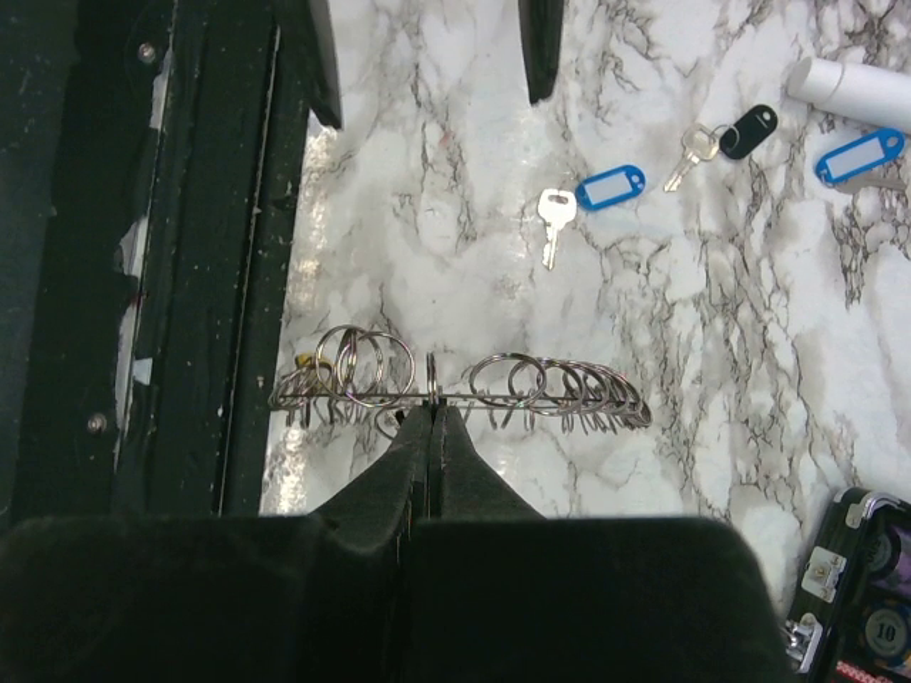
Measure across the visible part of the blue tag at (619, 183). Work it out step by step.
Actual span ≈ 4.8 cm
Endpoints: (578, 199), (644, 175)
Apparent span = √((644 − 578)² + (199 − 175)²) = 70 px
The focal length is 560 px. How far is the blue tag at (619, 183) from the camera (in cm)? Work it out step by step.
Distance = focal length × actual span ÷ apparent span = 560 × 4.8 ÷ 70 = 38.4 cm
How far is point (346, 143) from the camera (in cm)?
36.6
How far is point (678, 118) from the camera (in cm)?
37.8
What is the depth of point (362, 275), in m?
0.361
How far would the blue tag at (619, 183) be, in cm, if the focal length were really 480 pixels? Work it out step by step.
Distance = focal length × actual span ÷ apparent span = 480 × 4.8 ÷ 70 = 32.9 cm
